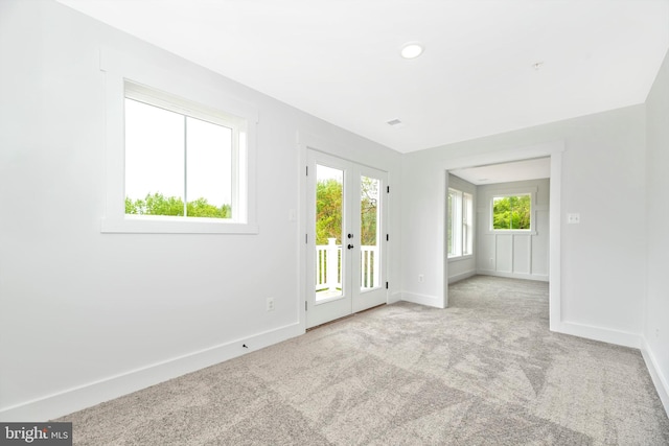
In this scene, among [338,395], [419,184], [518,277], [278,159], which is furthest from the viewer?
[518,277]

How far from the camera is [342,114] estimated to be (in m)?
3.20

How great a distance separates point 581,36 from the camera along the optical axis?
6.14 ft

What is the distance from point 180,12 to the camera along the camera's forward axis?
1.76 m

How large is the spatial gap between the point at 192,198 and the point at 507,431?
2731 mm

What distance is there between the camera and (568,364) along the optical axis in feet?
7.95

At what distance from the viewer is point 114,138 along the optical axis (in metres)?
1.89

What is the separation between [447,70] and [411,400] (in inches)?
98.7

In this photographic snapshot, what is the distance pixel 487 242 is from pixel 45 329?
811 centimetres

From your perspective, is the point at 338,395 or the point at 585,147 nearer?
the point at 338,395

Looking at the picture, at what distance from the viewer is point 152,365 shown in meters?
2.04

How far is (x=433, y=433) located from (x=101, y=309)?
2.18 metres

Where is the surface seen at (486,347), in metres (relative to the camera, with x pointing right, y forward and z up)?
(1.49, 2.76, -1.22)

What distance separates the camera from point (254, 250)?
267cm

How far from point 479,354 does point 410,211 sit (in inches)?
97.5

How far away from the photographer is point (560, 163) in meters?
3.27

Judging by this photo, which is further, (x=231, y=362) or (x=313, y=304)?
(x=313, y=304)

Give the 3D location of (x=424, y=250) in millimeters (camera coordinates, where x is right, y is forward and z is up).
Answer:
(1429, 4438, -429)

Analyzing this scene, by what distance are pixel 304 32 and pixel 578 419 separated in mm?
3015

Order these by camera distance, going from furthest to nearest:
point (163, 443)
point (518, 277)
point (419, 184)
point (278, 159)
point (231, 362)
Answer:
1. point (518, 277)
2. point (419, 184)
3. point (278, 159)
4. point (231, 362)
5. point (163, 443)

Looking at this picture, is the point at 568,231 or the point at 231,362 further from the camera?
the point at 568,231

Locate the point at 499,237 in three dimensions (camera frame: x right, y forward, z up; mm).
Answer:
(4225, 7207, -376)

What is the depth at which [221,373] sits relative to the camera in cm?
222
